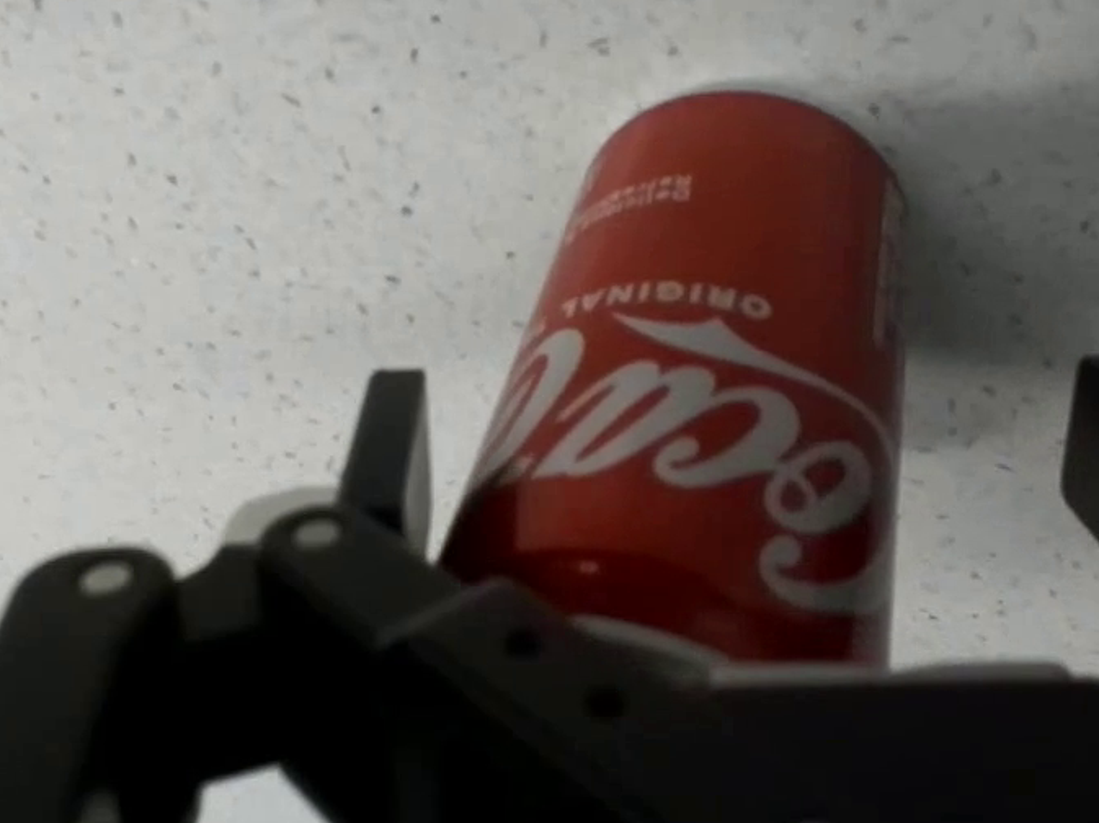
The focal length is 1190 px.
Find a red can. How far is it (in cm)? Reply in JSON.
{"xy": [683, 484], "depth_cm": 13.4}
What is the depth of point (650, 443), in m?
0.138
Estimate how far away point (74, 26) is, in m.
0.226
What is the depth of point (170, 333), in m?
0.282
